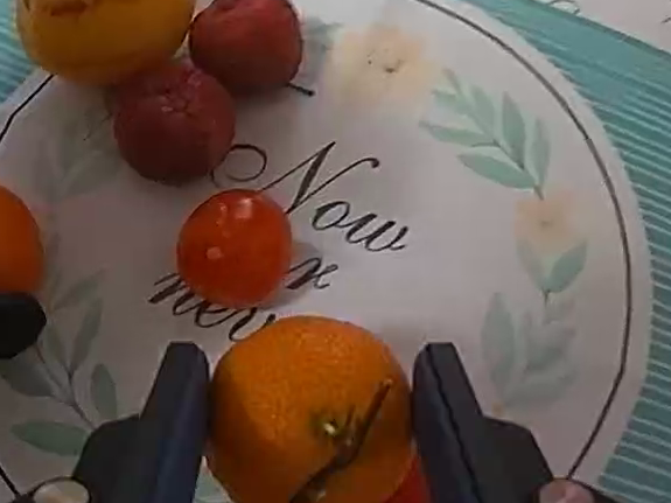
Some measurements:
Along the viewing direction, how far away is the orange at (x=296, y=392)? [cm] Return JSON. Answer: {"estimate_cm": 11.3}
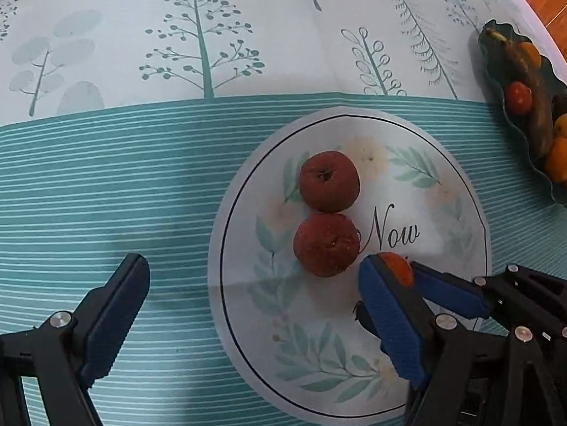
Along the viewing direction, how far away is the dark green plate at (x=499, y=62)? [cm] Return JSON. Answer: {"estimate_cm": 19.9}
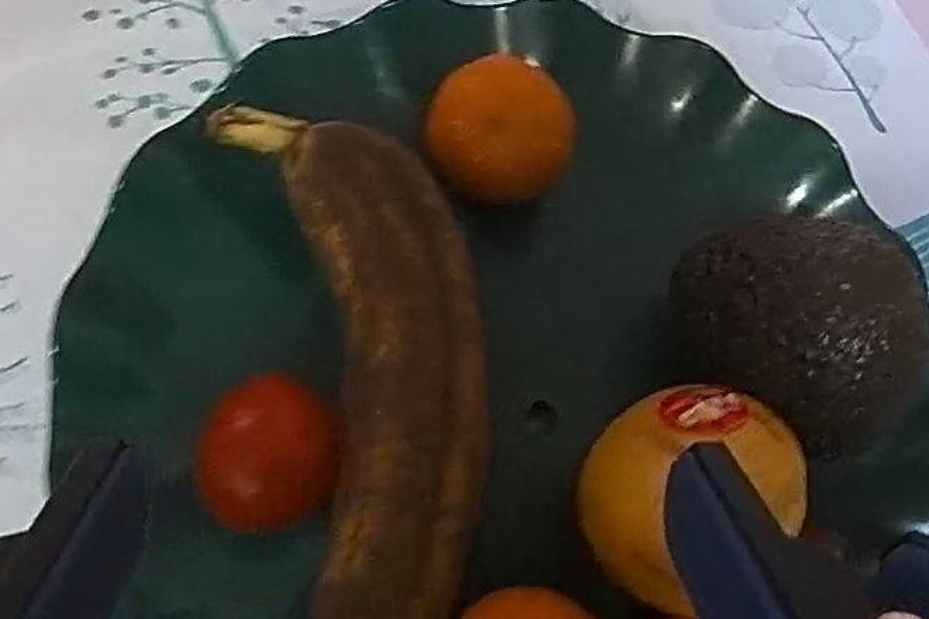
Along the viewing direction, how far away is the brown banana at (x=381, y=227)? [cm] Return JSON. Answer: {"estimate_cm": 20.2}
